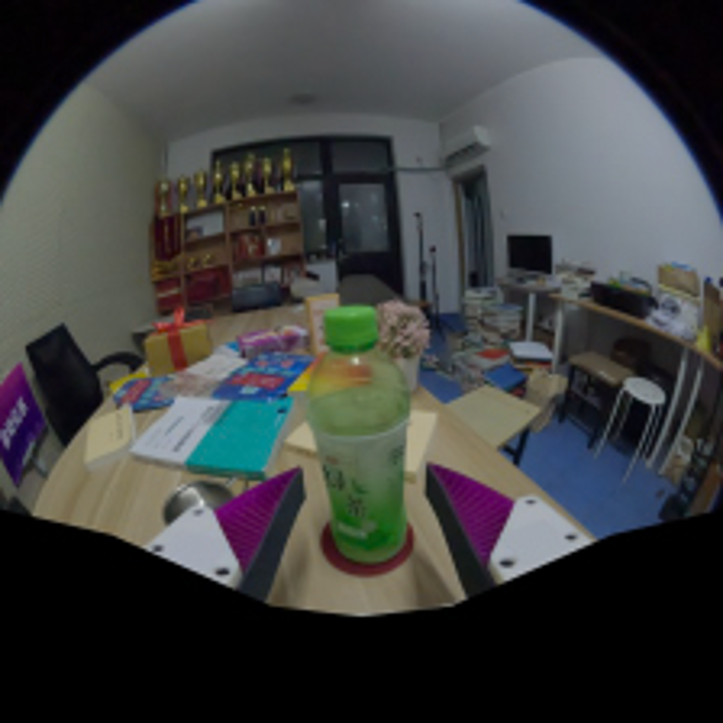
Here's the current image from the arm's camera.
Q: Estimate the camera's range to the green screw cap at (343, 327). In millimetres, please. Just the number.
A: 140
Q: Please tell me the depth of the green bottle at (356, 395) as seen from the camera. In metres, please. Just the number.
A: 0.140
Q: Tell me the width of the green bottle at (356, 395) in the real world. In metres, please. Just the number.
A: 0.050
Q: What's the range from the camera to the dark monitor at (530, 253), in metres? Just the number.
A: 2.153
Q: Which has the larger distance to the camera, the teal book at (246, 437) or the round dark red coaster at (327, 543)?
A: teal book
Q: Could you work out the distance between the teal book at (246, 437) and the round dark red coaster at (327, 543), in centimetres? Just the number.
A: 21.1
